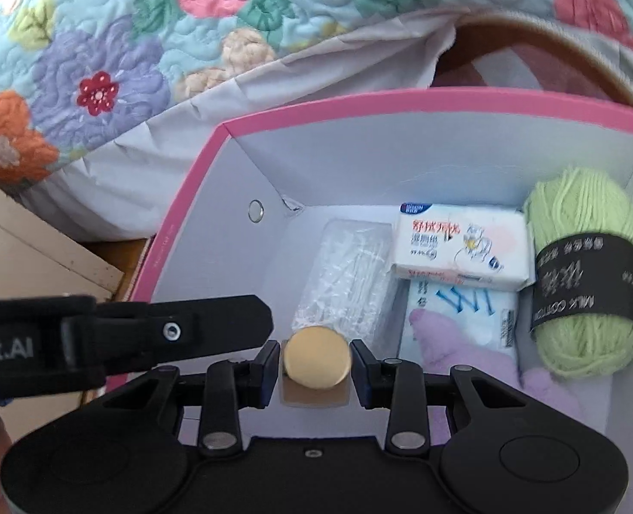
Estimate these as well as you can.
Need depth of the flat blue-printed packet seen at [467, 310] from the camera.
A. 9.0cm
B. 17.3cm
B
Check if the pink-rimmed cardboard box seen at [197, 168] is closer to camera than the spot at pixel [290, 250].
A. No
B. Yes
B
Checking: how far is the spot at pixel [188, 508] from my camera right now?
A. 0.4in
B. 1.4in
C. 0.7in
B
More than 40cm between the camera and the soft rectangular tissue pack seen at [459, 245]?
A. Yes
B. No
B
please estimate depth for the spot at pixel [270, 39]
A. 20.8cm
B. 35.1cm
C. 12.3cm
A
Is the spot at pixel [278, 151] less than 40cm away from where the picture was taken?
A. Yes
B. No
A
